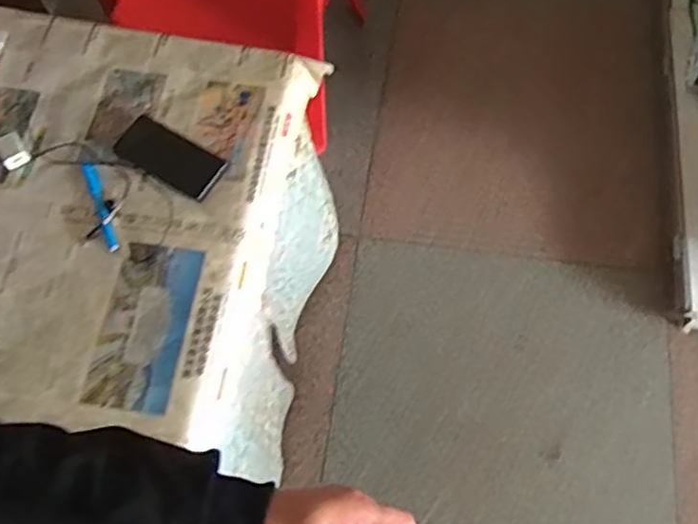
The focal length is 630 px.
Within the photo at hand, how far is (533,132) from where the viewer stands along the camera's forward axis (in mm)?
1711

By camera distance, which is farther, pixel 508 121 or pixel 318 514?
pixel 508 121

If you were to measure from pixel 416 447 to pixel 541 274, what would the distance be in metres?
0.503

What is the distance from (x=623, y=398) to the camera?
1415mm

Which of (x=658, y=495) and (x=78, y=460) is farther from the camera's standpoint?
(x=658, y=495)

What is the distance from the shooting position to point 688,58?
1.556m

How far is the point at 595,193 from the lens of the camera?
1583 mm

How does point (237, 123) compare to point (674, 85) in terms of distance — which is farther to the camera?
point (674, 85)

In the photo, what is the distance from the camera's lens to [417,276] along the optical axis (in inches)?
60.48

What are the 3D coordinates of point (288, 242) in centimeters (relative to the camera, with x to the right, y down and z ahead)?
(-11.0, -3.6, 116.8)

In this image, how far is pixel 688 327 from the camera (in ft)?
4.725

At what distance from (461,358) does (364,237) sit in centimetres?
37.6

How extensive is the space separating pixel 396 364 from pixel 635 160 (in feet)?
2.647

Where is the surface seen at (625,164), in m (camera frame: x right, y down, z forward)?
(0.710, -0.249, 1.584)

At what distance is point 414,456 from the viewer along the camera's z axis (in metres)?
1.413

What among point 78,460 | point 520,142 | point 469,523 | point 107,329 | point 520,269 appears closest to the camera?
point 78,460

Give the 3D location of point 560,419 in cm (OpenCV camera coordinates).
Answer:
(47.4, 35.2, 141.5)

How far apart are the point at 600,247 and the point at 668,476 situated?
0.530m

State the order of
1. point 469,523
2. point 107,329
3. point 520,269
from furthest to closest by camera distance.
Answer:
point 520,269
point 469,523
point 107,329

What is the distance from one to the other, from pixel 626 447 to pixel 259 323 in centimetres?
91.9

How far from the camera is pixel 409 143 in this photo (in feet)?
5.382

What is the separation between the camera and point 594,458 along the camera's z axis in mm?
1392

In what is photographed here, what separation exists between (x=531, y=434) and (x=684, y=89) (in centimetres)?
94.6
